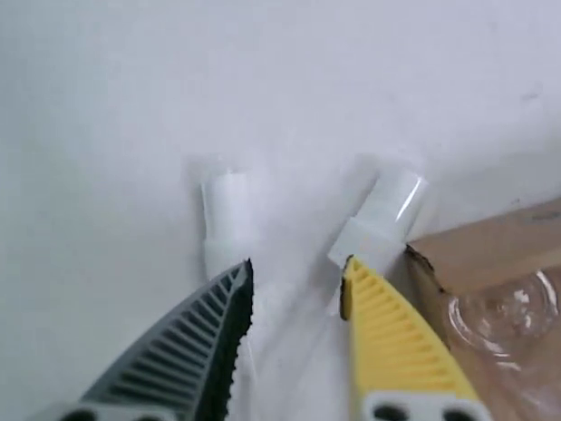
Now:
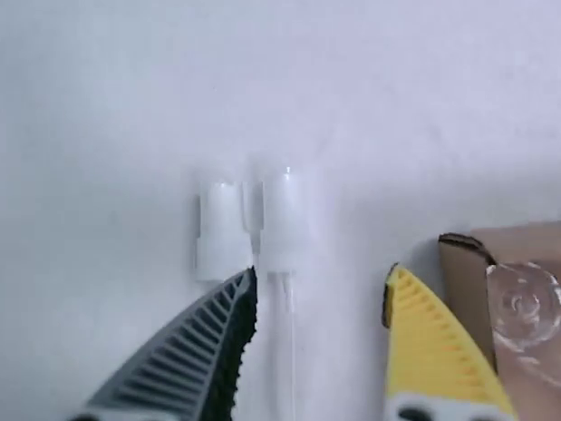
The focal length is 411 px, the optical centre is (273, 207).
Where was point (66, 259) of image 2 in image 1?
[17, 315]
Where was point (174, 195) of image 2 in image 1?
[117, 231]
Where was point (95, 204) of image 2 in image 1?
[35, 253]
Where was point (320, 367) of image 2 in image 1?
[307, 399]
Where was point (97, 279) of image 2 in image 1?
[52, 333]
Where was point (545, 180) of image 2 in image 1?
[538, 151]
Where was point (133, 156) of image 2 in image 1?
[66, 195]
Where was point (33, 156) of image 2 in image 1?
out of view
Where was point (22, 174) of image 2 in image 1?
out of view
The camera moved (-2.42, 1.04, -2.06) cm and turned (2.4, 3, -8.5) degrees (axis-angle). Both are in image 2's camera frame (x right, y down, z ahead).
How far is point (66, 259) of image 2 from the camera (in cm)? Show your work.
Match in image 1: (17, 315)
Lens distortion: small
Without the rotation = (17, 315) rotated by (-2.4, -3, 8.5) degrees = (-32, 295)
Disparity in x = -32 - 66 = -98 px
Pixels from centre = -32 - 273 = -305 px
Depth = (focal length × move right - pixels from centre × move ahead) / disparity = (411 × (-2.42) - (-305) × (-2.06)) / (-98) = (-994.62 - 628.3) / (-98) = -1622.92 / (-98) = 16.6 cm
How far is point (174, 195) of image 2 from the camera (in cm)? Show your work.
Match in image 1: (117, 231)
Lens distortion: small
Without the rotation = (117, 231) rotated by (-2.4, -3, 8.5) degrees = (88, 223)
Disparity in x = 88 - 174 = -86 px
Pixels from centre = 88 - 273 = -185 px
Depth = (focal length × move right - pixels from centre × move ahead) / disparity = (411 × (-2.42) - (-185) × (-2.06)) / (-86) = (-994.62 - 381.1) / (-86) = -1375.72 / (-86) = 16.0 cm
